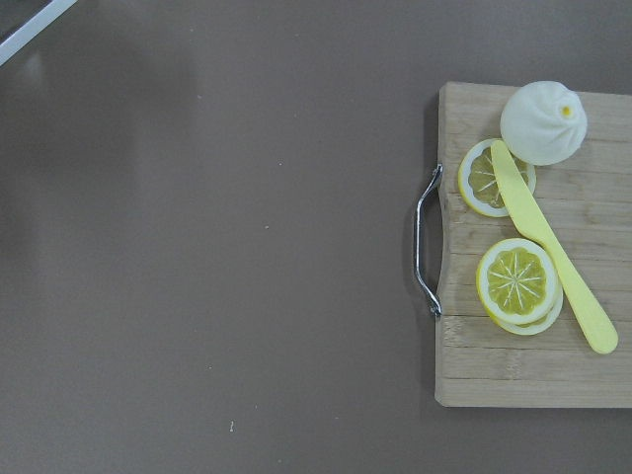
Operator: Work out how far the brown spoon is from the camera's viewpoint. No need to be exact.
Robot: This photo doesn't show any brown spoon.
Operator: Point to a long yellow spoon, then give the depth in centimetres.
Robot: [553, 248], 33 centimetres
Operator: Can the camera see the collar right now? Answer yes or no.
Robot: No
